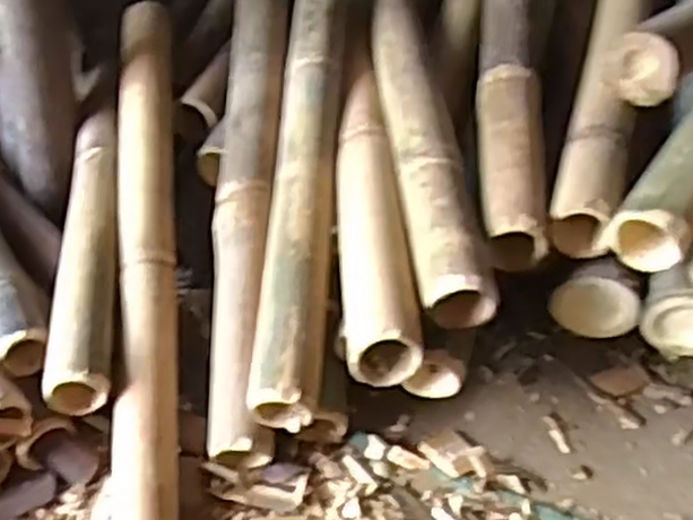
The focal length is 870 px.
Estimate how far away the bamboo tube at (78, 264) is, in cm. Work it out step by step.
Endpoints: (90, 117), (75, 417)
Physical span ≈ 31.0 cm
Apparent span = √((90 - 75)² + (417 - 117)²) = 300 px
Depth = focal length · physical span / apparent span = 870 · 31.0 / 300 = 89.9 cm
